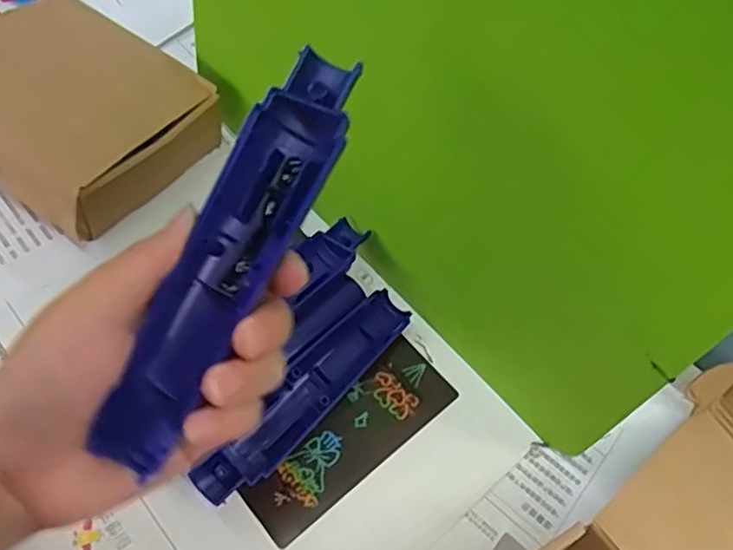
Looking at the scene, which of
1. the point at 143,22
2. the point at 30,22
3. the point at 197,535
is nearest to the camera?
the point at 197,535

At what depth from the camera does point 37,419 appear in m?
0.221

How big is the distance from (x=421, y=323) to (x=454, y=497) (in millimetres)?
113

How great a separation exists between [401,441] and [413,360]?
5.5cm

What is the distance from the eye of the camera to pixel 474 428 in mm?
406

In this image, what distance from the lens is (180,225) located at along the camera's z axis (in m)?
0.235

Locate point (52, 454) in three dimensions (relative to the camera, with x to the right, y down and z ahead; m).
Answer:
(-0.111, 0.063, 0.227)

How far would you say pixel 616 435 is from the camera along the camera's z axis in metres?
0.412

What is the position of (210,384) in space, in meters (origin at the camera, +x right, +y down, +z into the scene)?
(-0.054, 0.038, 0.222)

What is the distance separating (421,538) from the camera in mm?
371

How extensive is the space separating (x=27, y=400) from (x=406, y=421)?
0.239 metres

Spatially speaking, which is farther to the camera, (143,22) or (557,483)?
(143,22)

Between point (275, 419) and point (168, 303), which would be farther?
point (275, 419)

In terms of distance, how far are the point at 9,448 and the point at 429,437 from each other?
0.246 m

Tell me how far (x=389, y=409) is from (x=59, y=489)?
21.6 centimetres

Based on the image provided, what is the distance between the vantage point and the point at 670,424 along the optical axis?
0.411 meters

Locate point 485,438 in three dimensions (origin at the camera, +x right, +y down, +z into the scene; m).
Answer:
(0.075, 0.103, 0.403)

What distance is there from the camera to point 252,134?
0.244 metres

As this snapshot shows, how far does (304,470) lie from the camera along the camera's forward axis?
0.383m

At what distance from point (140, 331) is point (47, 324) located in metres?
0.031

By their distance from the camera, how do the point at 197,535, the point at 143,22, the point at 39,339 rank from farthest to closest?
1. the point at 143,22
2. the point at 197,535
3. the point at 39,339

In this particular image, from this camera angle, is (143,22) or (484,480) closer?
(484,480)

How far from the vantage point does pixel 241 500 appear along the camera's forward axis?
0.366m
